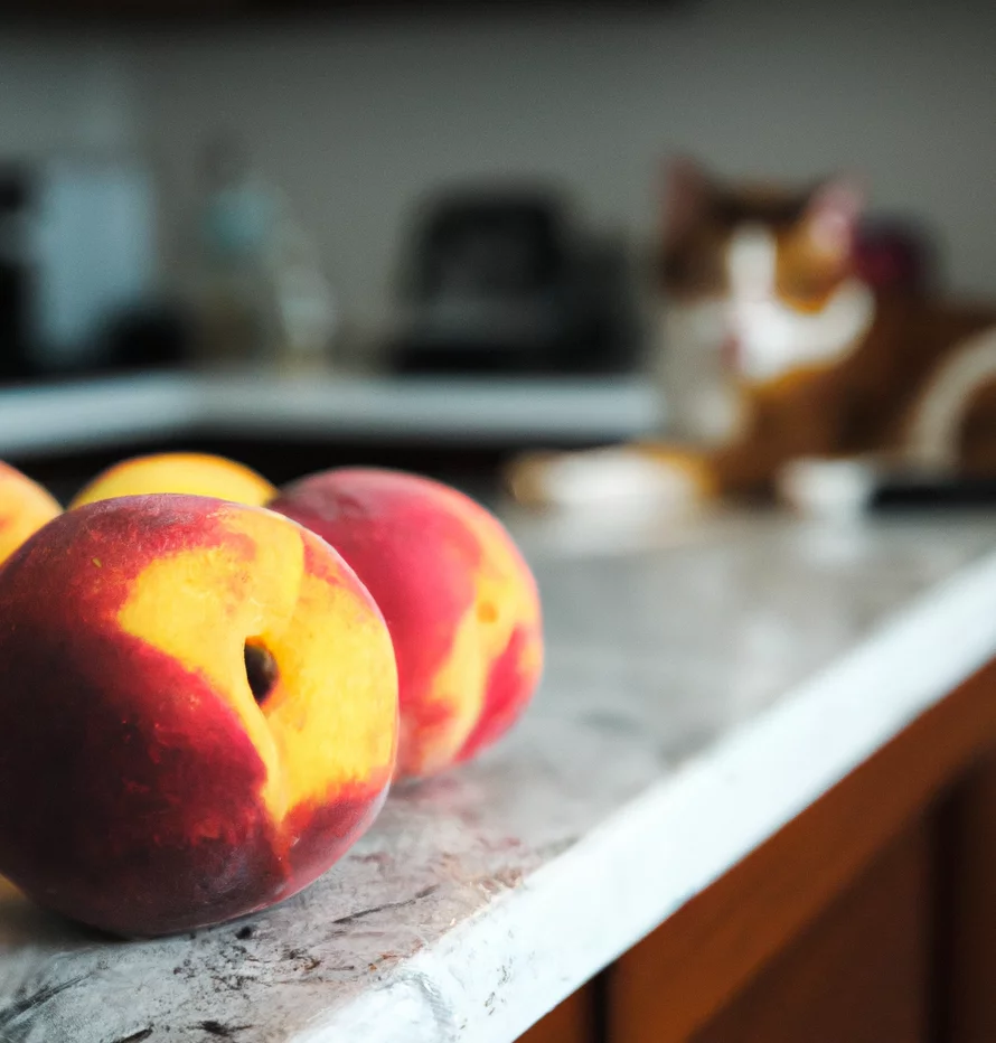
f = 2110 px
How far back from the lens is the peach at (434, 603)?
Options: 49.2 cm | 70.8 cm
49.2 cm

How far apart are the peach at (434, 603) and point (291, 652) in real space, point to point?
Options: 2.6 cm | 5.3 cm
5.3 cm

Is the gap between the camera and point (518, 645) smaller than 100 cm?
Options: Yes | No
Yes

